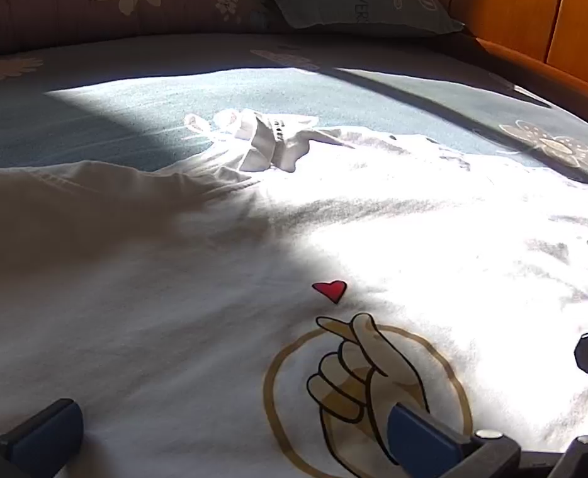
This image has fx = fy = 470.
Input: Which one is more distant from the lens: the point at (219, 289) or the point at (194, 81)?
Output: The point at (194, 81) lies farther out.
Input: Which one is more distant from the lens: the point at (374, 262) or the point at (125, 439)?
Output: The point at (374, 262) lies farther out.
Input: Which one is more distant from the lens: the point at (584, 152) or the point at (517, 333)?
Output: The point at (584, 152) lies farther out.
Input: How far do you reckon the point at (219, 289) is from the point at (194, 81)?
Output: Roughly 13.0 inches.
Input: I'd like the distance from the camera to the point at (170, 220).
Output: Around 9.3 inches.
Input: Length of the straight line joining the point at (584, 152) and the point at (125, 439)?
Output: Approximately 24.7 inches.
